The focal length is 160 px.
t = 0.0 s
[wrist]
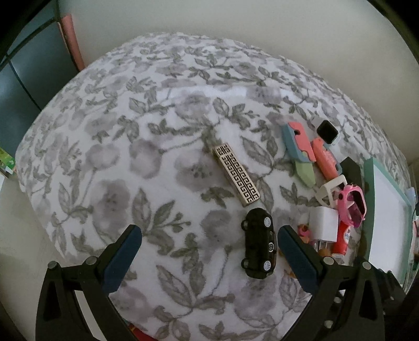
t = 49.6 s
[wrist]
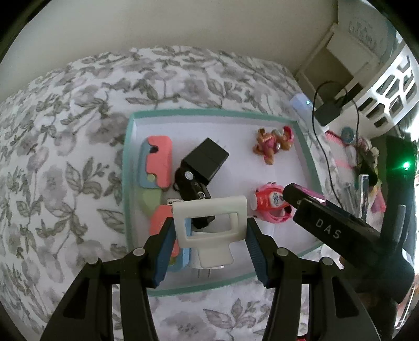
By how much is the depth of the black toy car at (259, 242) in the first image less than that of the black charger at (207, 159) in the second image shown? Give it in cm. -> 5.1
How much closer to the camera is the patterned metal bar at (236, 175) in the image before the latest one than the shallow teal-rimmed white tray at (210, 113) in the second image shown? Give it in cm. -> 4.6
